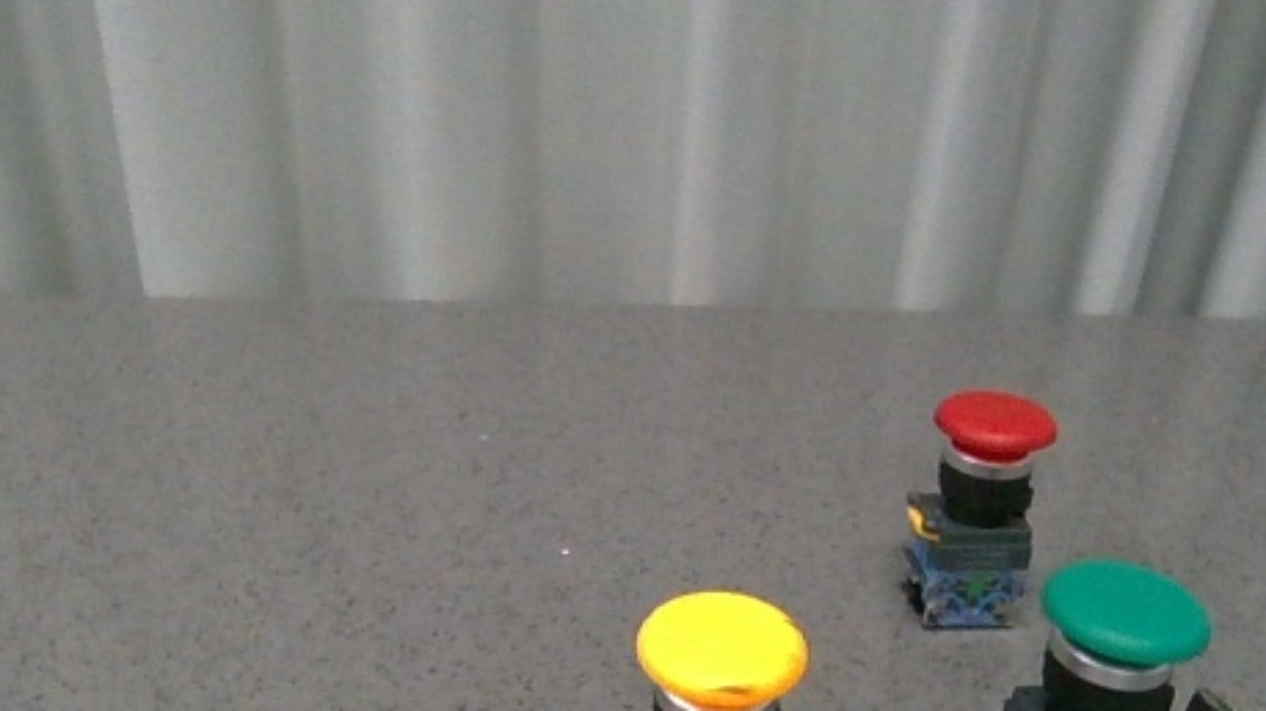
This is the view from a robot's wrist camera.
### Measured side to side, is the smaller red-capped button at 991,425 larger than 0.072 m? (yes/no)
No.

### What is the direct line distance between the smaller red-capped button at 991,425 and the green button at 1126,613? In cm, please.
10.0 cm.

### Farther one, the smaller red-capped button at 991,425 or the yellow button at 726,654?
The smaller red-capped button.

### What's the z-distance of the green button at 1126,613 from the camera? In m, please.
0.261 m.

